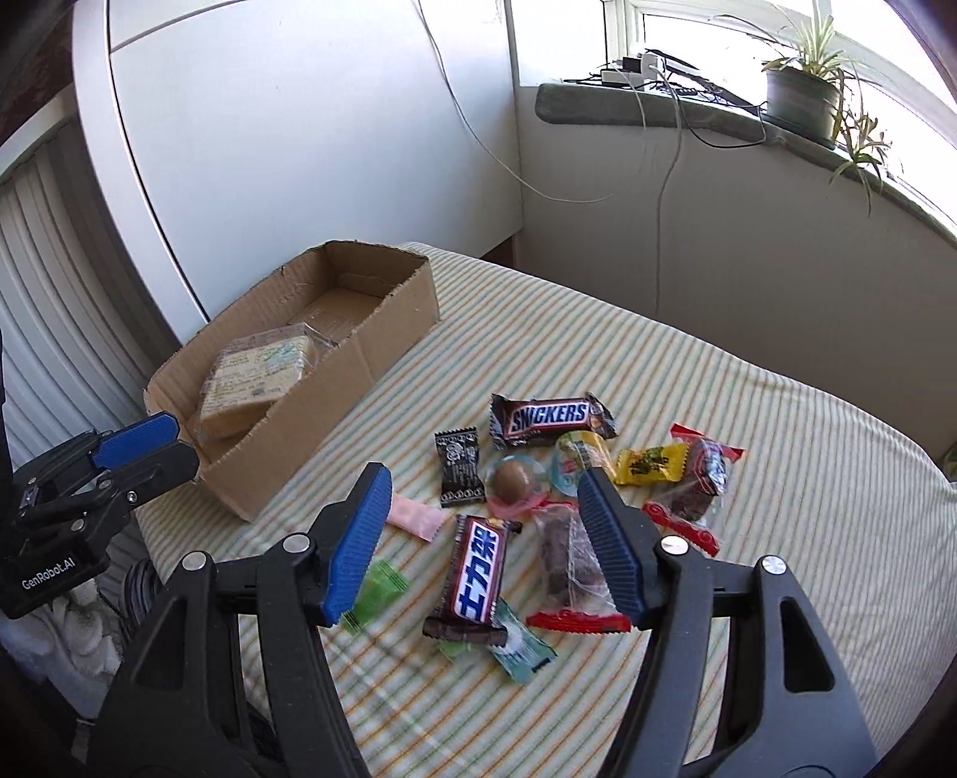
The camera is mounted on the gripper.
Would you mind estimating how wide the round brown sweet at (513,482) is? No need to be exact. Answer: The round brown sweet at (513,482): about 26 mm.
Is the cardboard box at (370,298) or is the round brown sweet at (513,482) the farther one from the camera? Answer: The farther one is the cardboard box.
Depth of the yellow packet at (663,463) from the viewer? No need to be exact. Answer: The camera is 201 mm from the yellow packet at (663,463).
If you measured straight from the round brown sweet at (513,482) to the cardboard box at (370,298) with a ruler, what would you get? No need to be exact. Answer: Around 260 mm.
